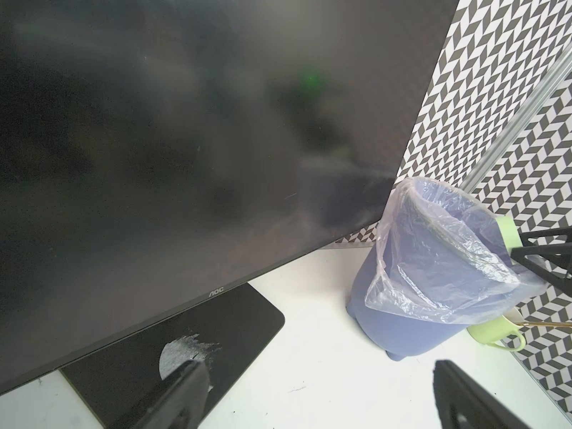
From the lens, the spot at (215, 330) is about 37.8 centimetres away.
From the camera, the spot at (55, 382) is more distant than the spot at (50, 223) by 16.8 centimetres.
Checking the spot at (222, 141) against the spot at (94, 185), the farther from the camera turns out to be the spot at (222, 141).
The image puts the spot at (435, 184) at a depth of 45.5 centimetres.
